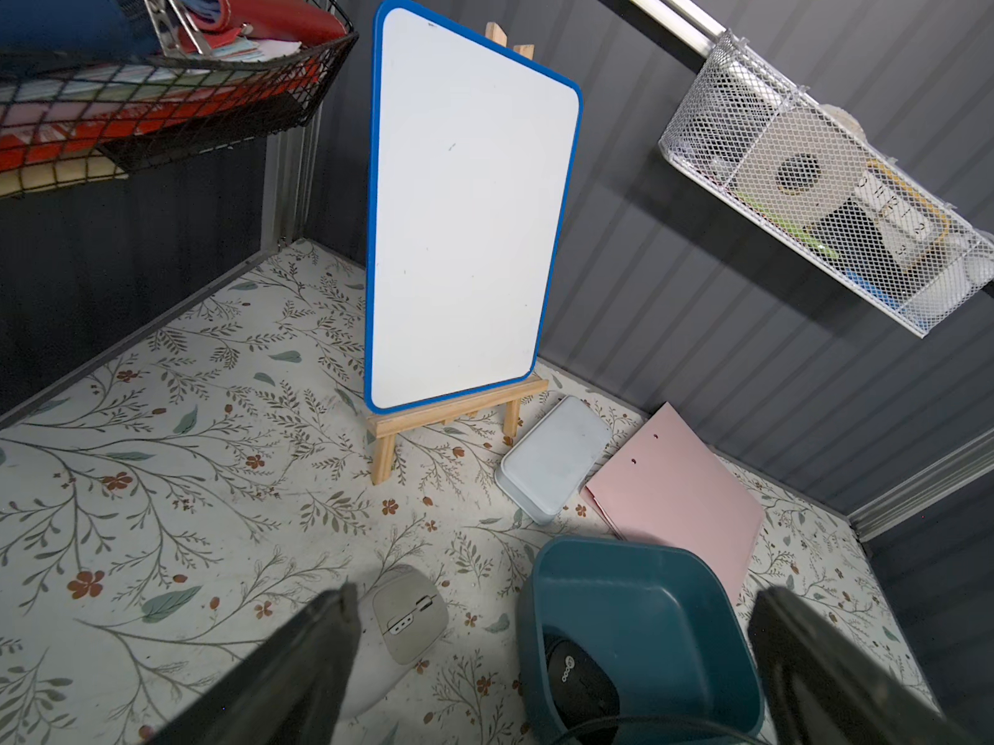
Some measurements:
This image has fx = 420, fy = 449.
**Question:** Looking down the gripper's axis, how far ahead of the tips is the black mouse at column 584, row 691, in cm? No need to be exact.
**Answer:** 14 cm ahead.

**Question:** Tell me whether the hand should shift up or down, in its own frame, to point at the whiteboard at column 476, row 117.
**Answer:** In gripper coordinates, the vertical direction toward the whiteboard at column 476, row 117 is up.

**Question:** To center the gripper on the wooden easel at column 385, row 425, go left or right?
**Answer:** For the wooden easel at column 385, row 425, it's left.

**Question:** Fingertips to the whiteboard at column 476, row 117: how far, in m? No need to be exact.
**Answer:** It's 0.36 m.

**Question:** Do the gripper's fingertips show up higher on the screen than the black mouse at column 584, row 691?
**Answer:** Yes.

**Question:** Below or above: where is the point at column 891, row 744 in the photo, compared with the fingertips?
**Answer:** The point at column 891, row 744 appears below the fingertips in the photo.

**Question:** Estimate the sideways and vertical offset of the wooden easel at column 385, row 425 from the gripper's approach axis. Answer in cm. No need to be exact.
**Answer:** Shift 15 cm to the left and 12 cm down.

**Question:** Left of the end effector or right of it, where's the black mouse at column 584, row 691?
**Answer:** Right, no doubt.

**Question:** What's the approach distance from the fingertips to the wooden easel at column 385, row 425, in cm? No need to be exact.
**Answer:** Roughly 26 cm ahead of the tips.

